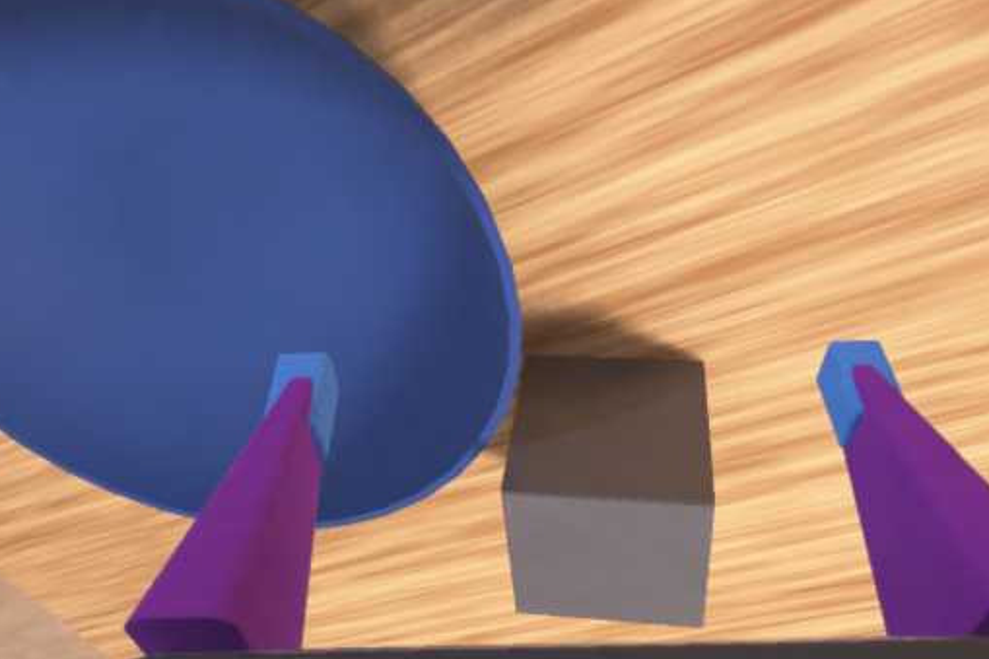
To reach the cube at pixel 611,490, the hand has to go right.
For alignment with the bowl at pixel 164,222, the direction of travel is left.
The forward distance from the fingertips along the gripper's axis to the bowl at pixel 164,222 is 0.10 m.
